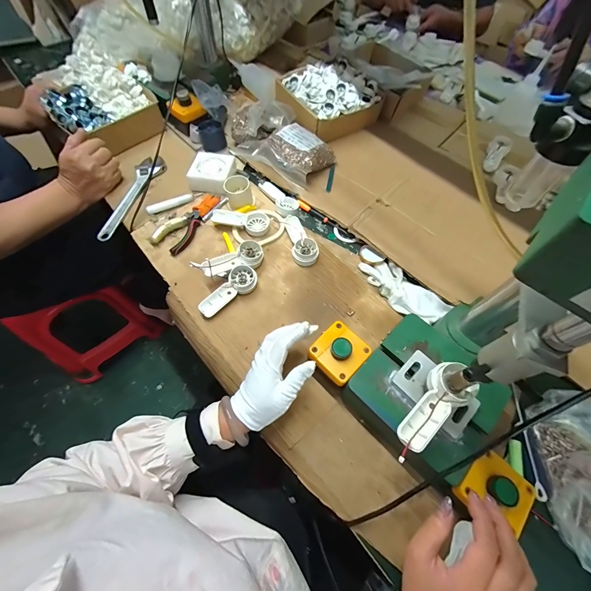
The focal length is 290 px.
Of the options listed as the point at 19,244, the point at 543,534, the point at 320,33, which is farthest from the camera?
the point at 320,33

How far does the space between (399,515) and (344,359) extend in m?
0.200

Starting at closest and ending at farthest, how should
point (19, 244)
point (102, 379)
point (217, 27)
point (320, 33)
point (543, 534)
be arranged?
point (543, 534), point (19, 244), point (217, 27), point (320, 33), point (102, 379)

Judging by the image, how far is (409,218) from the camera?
58.5cm

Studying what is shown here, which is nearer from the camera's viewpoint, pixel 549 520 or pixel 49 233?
pixel 549 520

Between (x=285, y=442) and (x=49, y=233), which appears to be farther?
(x=49, y=233)

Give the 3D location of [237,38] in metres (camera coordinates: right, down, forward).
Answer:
(-0.158, -0.702, 0.778)

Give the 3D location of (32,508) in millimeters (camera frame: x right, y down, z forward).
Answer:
(-197, 159, 213)

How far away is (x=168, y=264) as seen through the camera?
1.719ft

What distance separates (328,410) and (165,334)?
101.0cm

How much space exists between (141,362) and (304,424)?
95.7 centimetres

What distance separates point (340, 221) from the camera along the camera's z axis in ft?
1.899

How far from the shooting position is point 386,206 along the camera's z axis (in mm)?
599

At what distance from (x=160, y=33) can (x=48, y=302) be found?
748 millimetres

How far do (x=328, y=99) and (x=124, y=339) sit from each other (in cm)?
101.2

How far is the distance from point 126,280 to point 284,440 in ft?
3.027

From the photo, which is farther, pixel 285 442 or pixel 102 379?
pixel 102 379

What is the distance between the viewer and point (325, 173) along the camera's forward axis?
0.638 m

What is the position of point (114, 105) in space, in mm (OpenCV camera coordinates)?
(-434, -457, 686)

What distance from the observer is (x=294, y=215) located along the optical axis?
0.565m

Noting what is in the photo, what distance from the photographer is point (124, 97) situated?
0.703 m

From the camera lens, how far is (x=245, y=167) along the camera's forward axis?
659 millimetres

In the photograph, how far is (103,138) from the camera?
2.055 ft
